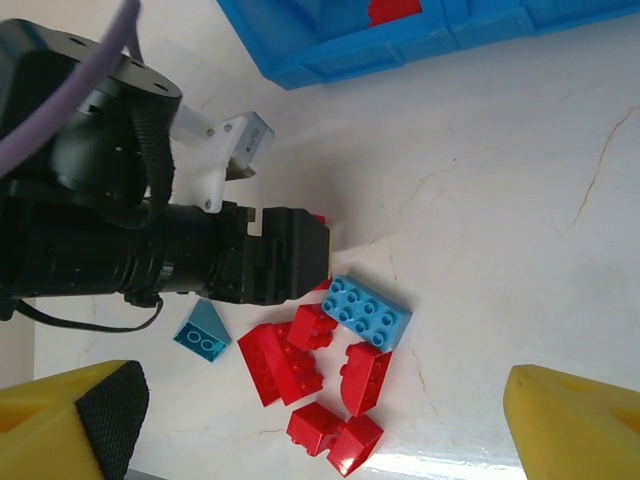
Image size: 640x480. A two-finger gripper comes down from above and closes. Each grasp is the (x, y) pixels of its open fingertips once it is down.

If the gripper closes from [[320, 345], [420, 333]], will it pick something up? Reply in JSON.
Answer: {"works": false, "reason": "finger_hits_object"}

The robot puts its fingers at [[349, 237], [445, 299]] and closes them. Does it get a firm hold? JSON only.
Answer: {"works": false, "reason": "misses"}

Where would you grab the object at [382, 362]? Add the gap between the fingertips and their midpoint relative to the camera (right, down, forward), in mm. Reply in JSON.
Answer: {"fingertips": [[312, 299], [394, 373]], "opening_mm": 90, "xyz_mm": [26, 74, 310]}

